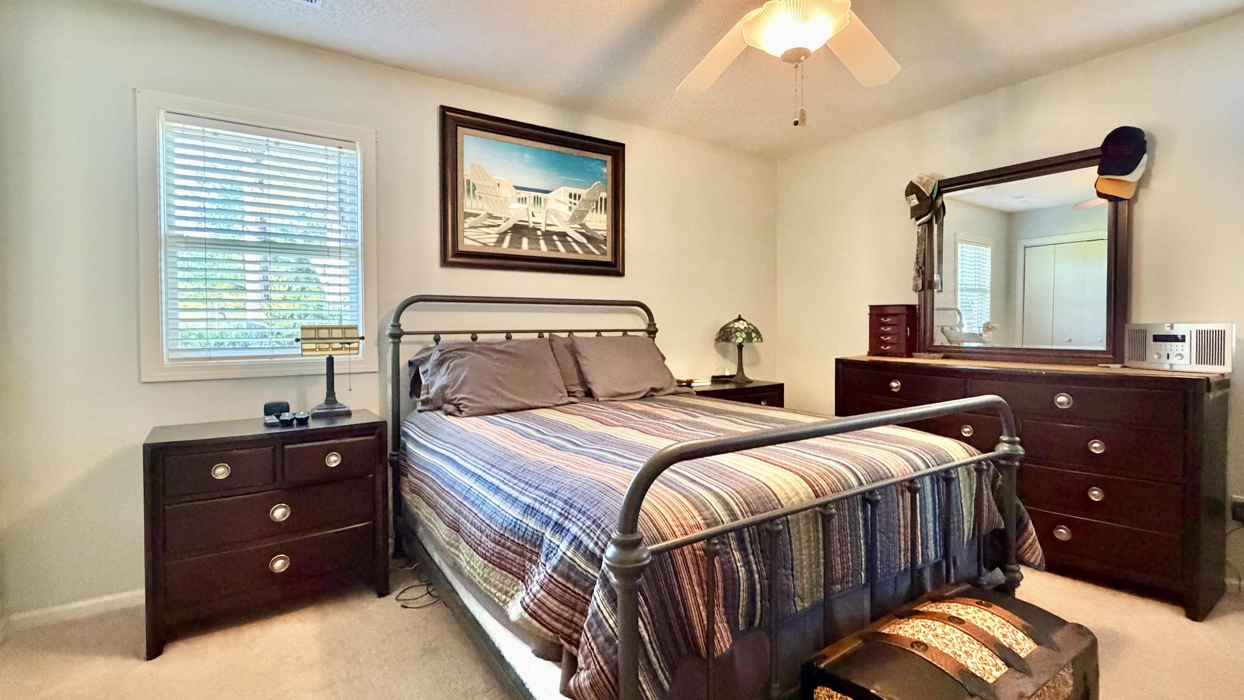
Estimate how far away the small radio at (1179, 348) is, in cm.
250.6
